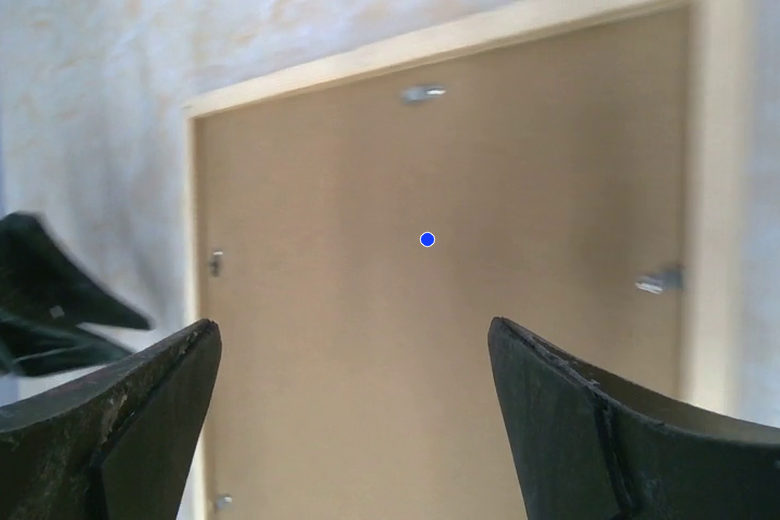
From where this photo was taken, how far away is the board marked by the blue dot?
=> 26.0 cm
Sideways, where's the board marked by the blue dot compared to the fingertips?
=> 3.8 cm to the right
